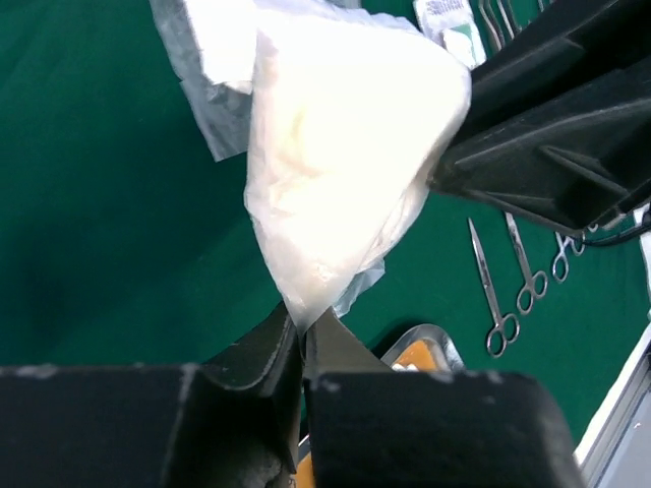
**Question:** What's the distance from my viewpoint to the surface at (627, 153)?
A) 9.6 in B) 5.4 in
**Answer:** B)

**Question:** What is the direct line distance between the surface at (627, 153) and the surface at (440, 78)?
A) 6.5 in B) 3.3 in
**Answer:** B)

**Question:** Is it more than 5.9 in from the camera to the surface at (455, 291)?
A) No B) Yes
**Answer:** B)

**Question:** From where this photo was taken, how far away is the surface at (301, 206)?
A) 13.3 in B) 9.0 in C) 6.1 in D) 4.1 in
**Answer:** D)

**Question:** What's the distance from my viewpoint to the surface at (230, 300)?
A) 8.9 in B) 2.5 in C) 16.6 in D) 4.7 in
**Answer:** A)

